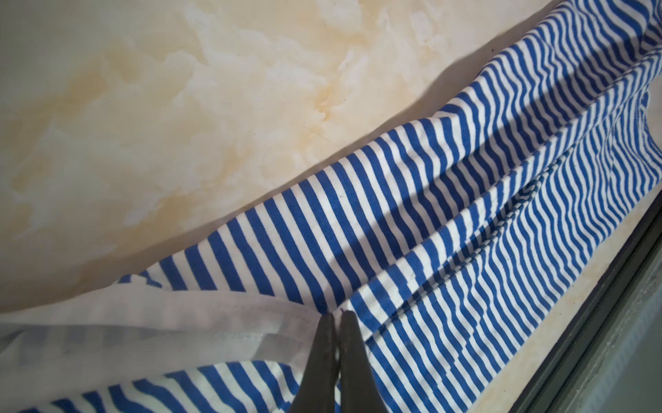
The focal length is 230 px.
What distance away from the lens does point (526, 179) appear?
15.6 cm

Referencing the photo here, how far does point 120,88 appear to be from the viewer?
0.299ft

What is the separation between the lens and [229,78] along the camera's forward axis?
0.342ft

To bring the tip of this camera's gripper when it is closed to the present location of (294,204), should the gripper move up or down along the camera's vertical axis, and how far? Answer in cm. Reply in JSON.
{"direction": "up", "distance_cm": 4.8}

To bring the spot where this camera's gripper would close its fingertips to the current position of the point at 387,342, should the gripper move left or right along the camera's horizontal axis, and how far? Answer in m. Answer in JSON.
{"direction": "right", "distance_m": 0.034}

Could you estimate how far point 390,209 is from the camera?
133mm

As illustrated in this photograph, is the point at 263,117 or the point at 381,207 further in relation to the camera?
the point at 381,207

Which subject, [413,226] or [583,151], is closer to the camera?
[413,226]

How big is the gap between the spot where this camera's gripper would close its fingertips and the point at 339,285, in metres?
0.03

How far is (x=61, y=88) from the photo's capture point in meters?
0.09

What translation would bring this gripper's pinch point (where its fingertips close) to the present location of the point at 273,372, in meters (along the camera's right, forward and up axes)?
(-0.030, 0.023, -0.032)

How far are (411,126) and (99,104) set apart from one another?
0.465ft

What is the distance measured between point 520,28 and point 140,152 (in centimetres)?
24.1

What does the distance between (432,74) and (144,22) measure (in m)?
0.14

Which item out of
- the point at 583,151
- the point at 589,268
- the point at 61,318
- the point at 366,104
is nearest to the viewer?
the point at 61,318

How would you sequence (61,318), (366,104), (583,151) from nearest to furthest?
(61,318)
(366,104)
(583,151)

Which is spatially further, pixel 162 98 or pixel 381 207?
pixel 381 207

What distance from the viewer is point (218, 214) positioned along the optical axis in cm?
10.8

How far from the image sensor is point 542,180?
178 mm

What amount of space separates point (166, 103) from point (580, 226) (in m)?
0.31

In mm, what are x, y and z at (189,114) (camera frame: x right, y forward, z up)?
(-62, 100, 34)

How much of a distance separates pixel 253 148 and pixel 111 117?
53mm

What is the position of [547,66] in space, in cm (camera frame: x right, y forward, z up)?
(15.5, 16.8, 8.9)

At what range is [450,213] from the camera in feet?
0.47

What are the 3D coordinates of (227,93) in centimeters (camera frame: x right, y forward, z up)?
(-4.8, 10.4, 4.4)

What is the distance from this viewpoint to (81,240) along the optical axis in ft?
0.30

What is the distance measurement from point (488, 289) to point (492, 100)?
0.404ft
